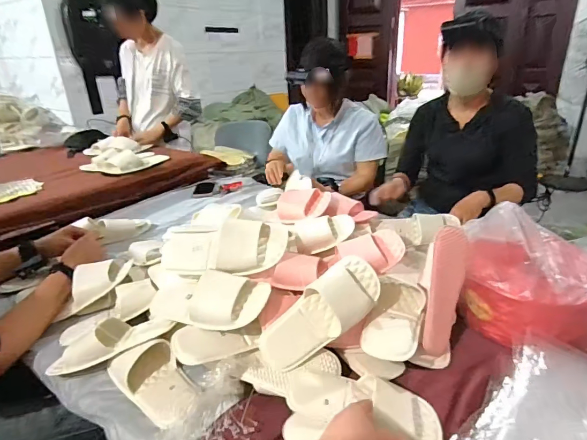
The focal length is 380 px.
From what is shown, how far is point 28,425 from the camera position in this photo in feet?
2.501

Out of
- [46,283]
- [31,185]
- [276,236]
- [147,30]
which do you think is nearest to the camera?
[276,236]

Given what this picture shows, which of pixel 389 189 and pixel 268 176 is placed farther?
pixel 268 176

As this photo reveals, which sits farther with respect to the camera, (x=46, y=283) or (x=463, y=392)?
(x=46, y=283)

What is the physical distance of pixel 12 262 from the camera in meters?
1.006

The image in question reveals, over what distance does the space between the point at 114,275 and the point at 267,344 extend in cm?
42.9

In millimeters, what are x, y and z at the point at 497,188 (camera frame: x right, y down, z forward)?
(725, -111, 1306)

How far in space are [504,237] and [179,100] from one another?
1.798 metres

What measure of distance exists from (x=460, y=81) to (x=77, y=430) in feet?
4.521

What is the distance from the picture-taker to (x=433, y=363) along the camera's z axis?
26.84 inches

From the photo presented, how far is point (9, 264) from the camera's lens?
3.290 ft

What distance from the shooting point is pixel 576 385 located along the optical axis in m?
0.581

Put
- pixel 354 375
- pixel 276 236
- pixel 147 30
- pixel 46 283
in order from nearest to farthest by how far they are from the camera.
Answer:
pixel 354 375 → pixel 276 236 → pixel 46 283 → pixel 147 30

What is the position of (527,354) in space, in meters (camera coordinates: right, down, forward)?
(0.395, 0.227, 0.617)

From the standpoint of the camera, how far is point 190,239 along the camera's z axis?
2.722 ft

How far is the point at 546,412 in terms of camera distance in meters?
0.537

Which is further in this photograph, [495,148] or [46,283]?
[495,148]

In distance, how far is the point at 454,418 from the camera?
0.569m

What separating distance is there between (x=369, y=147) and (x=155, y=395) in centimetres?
119.0

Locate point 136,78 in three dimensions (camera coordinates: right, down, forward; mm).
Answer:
(-826, -749, 2053)

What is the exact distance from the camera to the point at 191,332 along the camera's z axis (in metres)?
0.662

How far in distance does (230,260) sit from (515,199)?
105.9 centimetres

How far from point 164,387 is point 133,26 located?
1879mm
